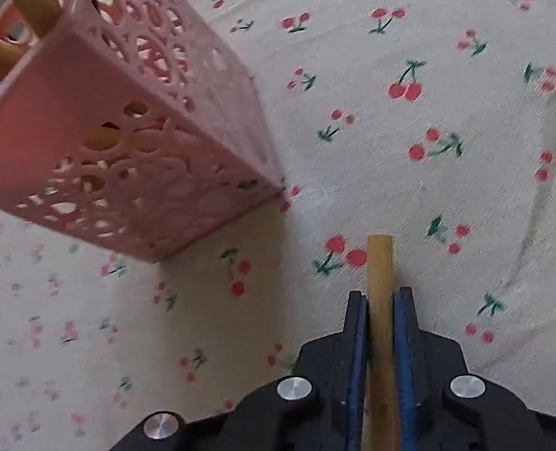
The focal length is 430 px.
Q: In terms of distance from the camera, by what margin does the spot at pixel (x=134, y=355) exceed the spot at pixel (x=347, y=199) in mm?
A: 32 millimetres
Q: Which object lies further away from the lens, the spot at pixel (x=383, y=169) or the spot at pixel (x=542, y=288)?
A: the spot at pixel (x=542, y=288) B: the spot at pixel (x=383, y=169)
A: B
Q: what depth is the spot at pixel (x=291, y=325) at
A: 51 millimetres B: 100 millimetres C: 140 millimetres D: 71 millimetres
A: C
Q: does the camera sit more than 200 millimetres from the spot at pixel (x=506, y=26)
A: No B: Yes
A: A
